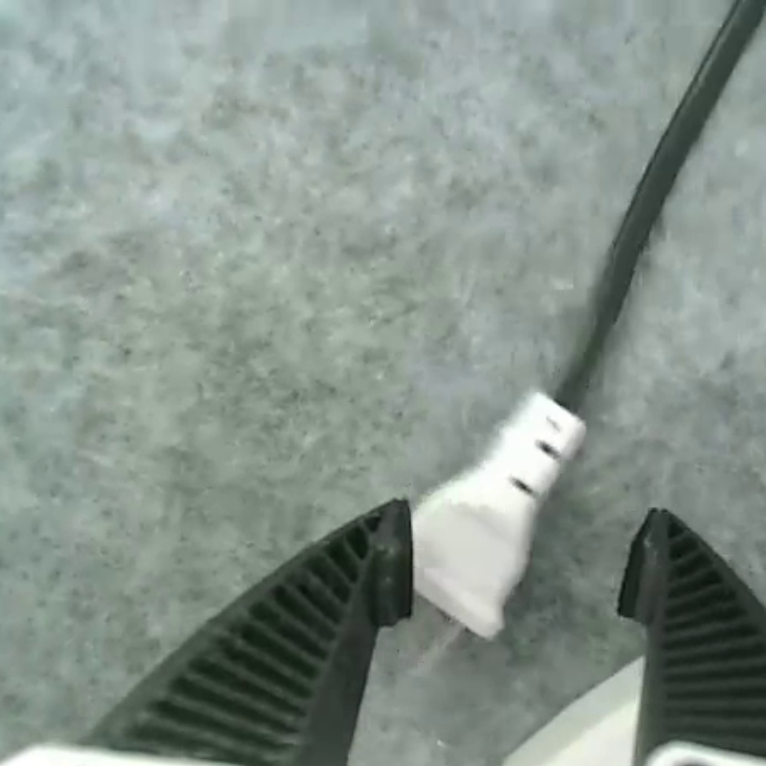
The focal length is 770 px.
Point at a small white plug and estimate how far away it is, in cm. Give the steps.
Pixel: (476, 523)
Edge pixels: (441, 607), (533, 393)
Span in the image = sqrt((533 - 441)**2 + (607 - 393)**2) = 233 px
Physical span ~ 3.9 cm
Depth = focal length * physical span / span in the image = 770 * 3.9 / 233 = 12.9 cm
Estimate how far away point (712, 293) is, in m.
0.133
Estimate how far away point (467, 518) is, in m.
0.126
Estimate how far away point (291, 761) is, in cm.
7.7
